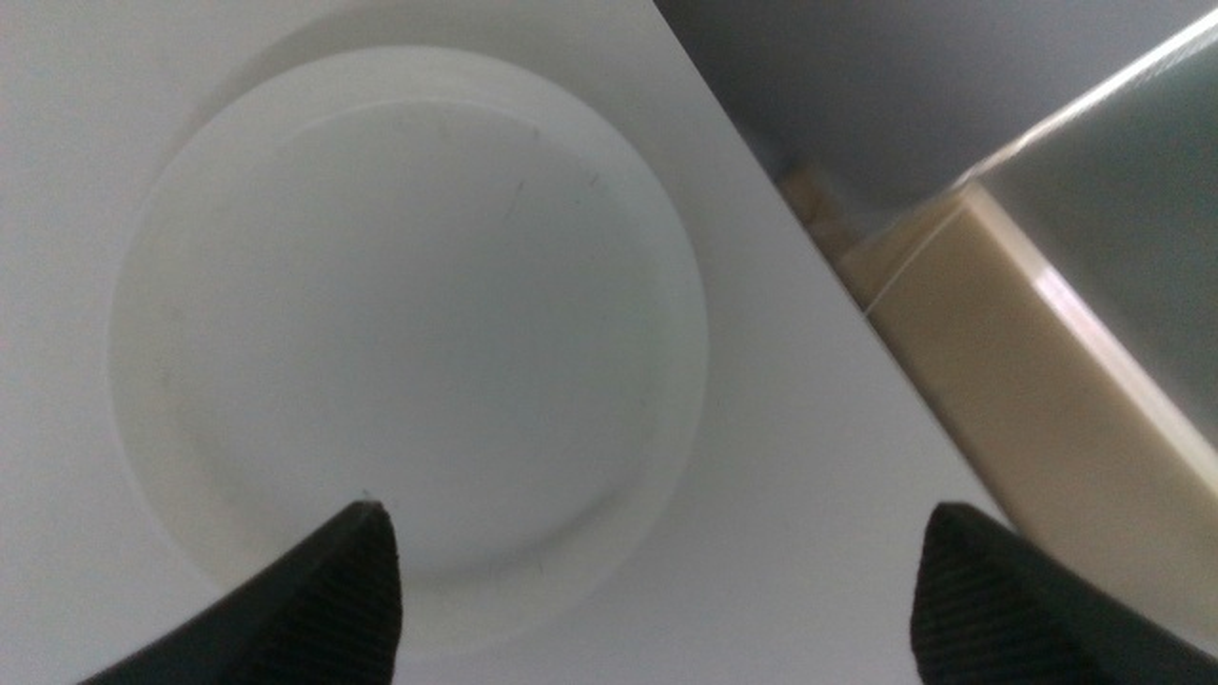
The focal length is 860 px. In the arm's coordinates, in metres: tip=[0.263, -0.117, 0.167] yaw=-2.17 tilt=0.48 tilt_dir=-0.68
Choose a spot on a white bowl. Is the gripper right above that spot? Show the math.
White bowl: pixel (412, 333)
Spot straight below the gripper: (609, 508)
Gap right in the image ≈ -0.063 m
Gap up in the image ≈ 0.055 m
Image right, in the arm's axes = (cos(yaw), sin(yaw)) = (cos(-2.17), sin(-2.17)) = (-0.564, -0.826)
Image up, in the arm's axes = (-sin(yaw), cos(yaw)) = (0.826, -0.564)
Move = gap right · image right + gap up · image up = -0.063 · (-0.564, -0.826) + 0.055 · (0.826, -0.564) = (0.081, 0.021) m
New position = tip + move = (0.263, -0.117) + (0.081, 0.021) = (0.344, -0.096) m
Length of the move = √(0.081² + 0.021²) = 0.084 m
Lined up (within 0.02 m)? 0.084 ≥ 0.02, so no
